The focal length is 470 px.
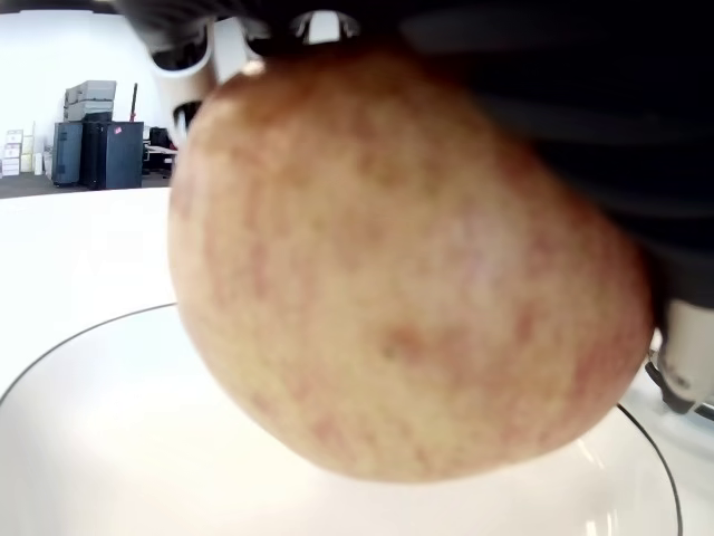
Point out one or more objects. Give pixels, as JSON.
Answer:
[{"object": "apple", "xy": [392, 279]}]

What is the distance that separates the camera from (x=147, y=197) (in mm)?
571
